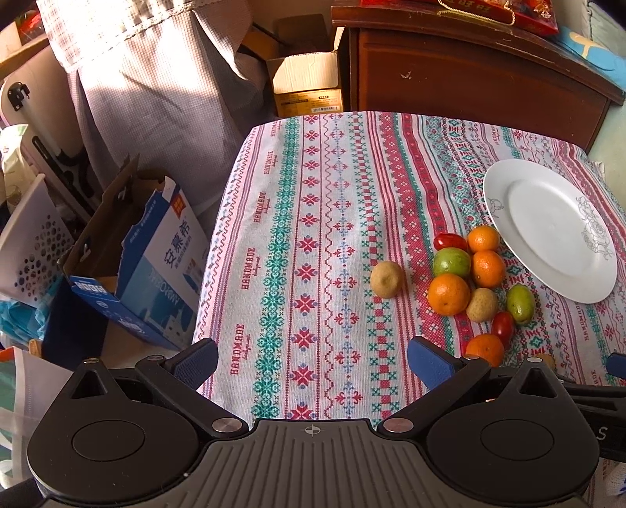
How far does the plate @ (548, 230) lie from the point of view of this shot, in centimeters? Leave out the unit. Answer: 24.4
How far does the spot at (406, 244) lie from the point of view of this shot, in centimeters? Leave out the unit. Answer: 25.3
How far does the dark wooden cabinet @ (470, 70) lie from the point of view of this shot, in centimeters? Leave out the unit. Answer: 28.0
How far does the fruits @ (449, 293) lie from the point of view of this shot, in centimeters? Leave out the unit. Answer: 19.6
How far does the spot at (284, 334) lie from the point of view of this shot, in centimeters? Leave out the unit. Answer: 21.4
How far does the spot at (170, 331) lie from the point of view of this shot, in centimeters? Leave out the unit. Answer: 47.8
